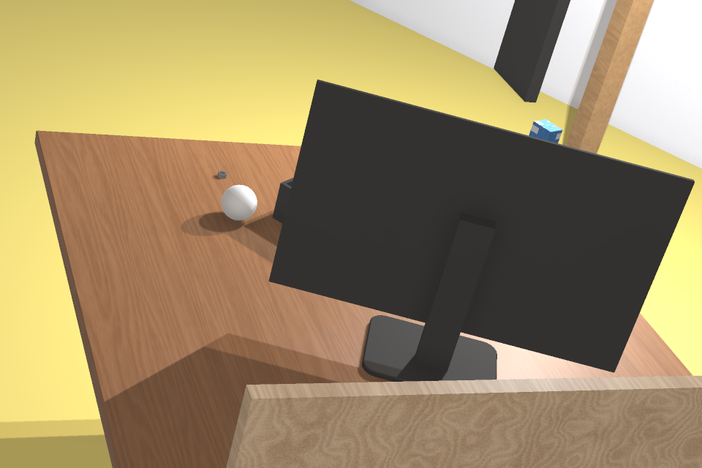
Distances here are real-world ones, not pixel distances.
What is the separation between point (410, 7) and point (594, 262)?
3.467m

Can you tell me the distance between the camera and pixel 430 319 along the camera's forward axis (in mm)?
1957

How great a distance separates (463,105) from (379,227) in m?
2.820

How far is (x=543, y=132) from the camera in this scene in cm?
251.5

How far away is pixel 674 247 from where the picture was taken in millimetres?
4060

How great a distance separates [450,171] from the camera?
1861mm

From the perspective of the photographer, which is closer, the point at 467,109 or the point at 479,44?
the point at 467,109

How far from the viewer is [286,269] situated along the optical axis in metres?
1.975

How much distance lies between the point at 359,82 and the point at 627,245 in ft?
9.295

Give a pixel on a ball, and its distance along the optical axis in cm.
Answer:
[239, 202], 223.2 cm

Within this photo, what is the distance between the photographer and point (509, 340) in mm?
1990

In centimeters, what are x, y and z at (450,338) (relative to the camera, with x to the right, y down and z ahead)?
(15.8, 16.6, 197.0)

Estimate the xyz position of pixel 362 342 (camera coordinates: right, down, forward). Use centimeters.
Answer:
(1.9, 17.7, 203.0)

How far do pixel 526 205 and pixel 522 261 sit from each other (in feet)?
0.316

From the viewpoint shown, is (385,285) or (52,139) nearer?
(385,285)

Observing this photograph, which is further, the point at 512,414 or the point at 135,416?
the point at 135,416

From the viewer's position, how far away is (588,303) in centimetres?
194.1

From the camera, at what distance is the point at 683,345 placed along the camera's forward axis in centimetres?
353.3
